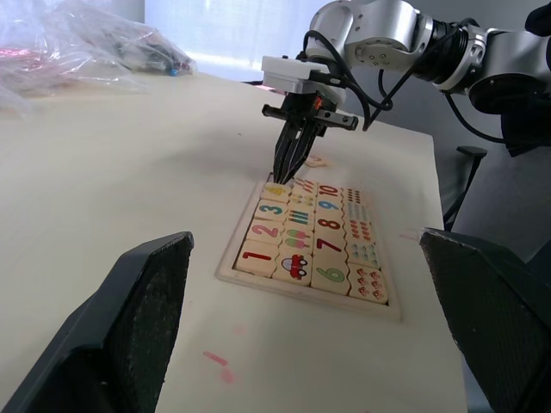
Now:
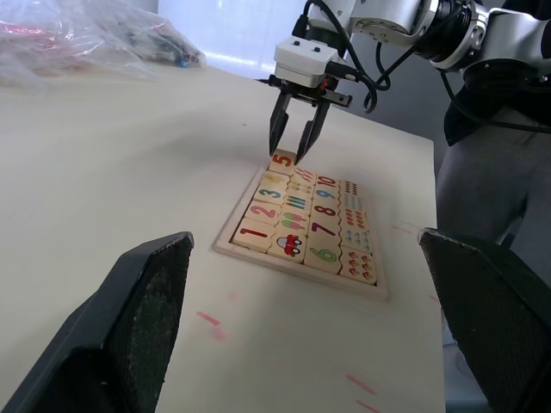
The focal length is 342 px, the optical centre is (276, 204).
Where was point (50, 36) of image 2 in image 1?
[35, 56]
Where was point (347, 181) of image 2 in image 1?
[349, 189]
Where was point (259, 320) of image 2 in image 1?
[269, 357]
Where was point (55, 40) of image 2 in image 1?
[41, 59]
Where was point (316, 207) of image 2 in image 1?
[319, 221]
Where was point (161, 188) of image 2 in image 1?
[158, 214]
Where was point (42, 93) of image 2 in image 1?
[31, 116]
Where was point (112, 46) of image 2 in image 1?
[100, 60]
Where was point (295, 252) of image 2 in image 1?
[301, 274]
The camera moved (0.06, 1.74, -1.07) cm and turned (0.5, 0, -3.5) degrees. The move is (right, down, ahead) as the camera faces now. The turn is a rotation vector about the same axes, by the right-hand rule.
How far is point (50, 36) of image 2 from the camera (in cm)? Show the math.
Match in image 1: (35, 56)
Lens distortion: small
Without the rotation = (35, 56) rotated by (-0.5, 0, 3.5) degrees = (45, 45)
Parallax in y = 45 - 36 = 9 px, too small to triangulate
Depth by eye: about 47.5 cm
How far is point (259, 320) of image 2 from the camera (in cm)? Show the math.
Match in image 1: (269, 357)
Lens distortion: small
Without the rotation = (269, 357) rotated by (-0.5, 0, 3.5) degrees = (260, 360)
Parallax in y = 360 - 320 = 40 px
Pixels from centre = 360 - 204 = 156 px
Depth = (focal length * move down - pixels from centre * move ahead) / parallax = (342 * 1.74 - 156 * (-1.07)) / 40 = (595.08 - (-166.92)) / 40 = 762 / 40 = 19.1 cm
